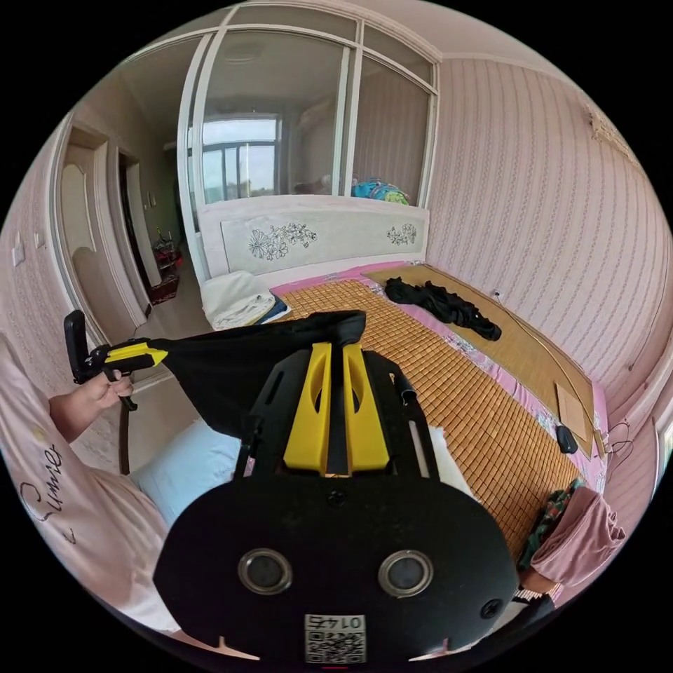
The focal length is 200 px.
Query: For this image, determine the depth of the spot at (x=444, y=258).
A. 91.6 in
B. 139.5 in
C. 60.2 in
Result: C
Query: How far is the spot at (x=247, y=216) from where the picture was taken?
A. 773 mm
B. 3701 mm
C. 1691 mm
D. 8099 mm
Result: A
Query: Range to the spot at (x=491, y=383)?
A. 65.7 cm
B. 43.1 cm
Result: A
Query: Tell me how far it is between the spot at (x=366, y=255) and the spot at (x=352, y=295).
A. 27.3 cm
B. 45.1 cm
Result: B
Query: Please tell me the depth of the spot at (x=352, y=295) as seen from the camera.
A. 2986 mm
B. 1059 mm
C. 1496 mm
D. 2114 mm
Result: B
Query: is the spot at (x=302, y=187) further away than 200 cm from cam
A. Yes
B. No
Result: B
